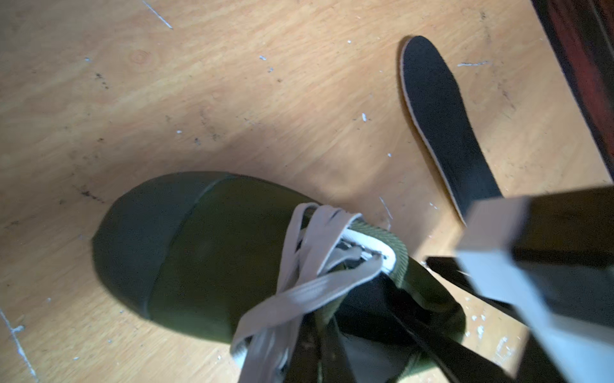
Determine, in the wrist camera frame, whether the TCP must shift up or down to point straight at the black insole at (442,122).
up
Tell me if the black insole at (442,122) is further right than the fingers.
yep
Give the depth of the black insole at (442,122) relative to the camera.
24.7 cm
